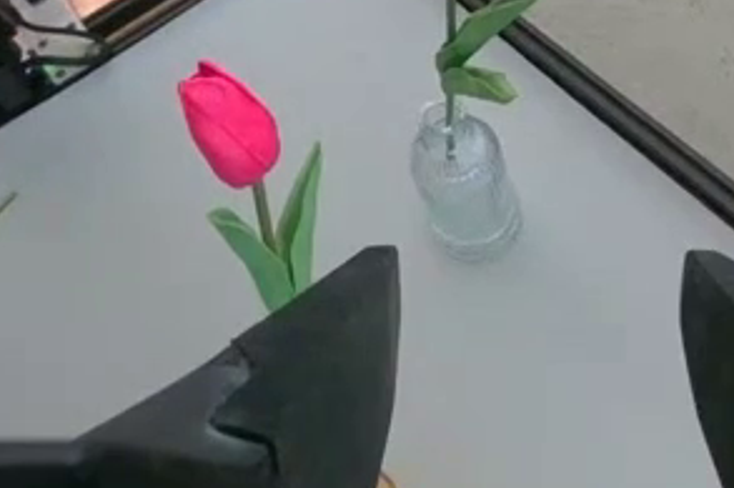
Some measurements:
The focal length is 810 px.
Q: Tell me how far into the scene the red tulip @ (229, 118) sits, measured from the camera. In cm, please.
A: 27.9 centimeters
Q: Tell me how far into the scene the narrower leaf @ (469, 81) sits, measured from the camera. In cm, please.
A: 40.1 centimeters
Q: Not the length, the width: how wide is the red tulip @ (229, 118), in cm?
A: 2.6 centimeters
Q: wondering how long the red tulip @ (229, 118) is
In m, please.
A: 0.043 meters
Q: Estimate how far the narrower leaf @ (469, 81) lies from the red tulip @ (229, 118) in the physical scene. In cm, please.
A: 15.0 centimeters
